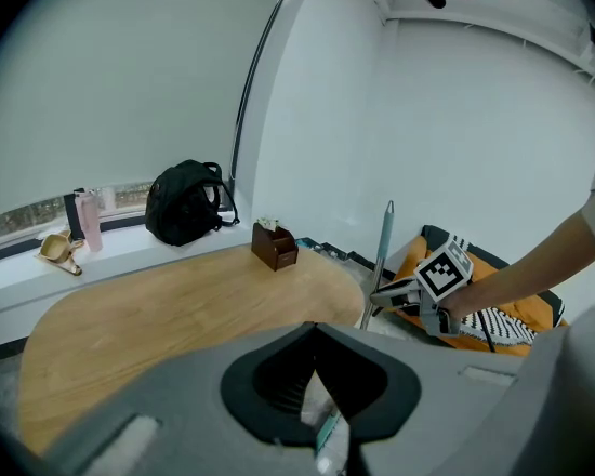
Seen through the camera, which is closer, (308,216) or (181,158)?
(181,158)

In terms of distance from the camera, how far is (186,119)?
0.662 meters

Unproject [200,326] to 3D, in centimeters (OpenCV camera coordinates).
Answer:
(-21.3, 18.9, 30.4)

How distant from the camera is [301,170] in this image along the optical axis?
103.9 cm

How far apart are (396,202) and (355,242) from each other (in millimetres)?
568

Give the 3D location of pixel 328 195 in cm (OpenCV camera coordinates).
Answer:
(25.8, -36.5, 135.4)

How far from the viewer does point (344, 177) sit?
1406 mm

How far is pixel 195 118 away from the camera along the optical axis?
0.689m

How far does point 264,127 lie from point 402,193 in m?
1.187

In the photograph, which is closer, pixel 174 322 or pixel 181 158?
pixel 174 322

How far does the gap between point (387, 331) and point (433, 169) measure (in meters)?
1.285

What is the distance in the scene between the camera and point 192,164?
686mm

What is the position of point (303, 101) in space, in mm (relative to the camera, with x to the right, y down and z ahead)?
(22, -800, 804)

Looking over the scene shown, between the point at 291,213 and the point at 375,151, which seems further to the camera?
the point at 375,151

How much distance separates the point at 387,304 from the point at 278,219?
0.902m

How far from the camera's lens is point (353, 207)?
1.560 metres

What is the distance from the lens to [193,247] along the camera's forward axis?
75.3 cm

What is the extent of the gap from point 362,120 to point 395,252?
1.246 metres

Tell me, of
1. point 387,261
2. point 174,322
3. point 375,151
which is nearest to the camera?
point 174,322

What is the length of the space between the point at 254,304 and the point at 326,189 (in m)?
1.120

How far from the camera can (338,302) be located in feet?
1.487

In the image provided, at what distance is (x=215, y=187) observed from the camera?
0.910m

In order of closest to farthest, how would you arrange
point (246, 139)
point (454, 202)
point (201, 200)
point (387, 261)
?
point (201, 200)
point (246, 139)
point (454, 202)
point (387, 261)
